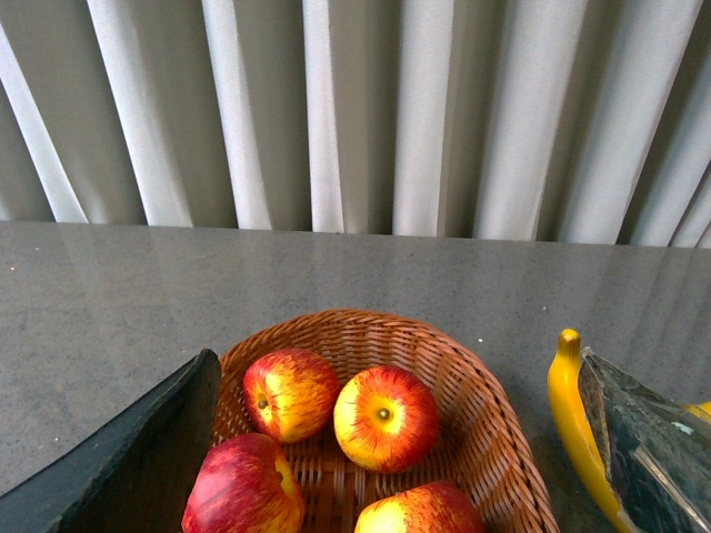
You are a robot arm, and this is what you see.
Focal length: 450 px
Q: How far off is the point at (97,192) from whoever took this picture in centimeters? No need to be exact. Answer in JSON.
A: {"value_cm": 71}
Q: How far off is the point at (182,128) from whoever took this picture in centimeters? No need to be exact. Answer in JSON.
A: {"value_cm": 65}
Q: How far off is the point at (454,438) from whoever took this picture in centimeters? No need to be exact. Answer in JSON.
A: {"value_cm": 34}
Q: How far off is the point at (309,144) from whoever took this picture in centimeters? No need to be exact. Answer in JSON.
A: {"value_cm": 63}
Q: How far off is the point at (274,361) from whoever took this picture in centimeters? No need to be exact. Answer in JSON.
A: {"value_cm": 32}
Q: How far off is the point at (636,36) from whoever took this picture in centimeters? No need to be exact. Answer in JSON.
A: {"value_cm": 53}
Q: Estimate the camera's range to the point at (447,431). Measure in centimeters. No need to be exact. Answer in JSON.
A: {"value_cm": 35}
